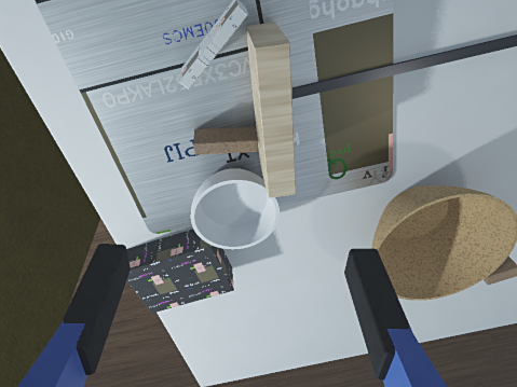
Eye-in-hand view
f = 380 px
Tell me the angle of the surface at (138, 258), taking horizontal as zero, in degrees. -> ~90 degrees
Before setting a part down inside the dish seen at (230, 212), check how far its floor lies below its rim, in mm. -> ~29 mm
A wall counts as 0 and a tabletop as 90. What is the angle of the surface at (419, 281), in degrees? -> ~25 degrees
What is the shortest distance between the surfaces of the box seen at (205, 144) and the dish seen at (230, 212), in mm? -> ~27 mm
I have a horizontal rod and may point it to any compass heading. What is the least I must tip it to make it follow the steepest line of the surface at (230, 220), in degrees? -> ~2 degrees
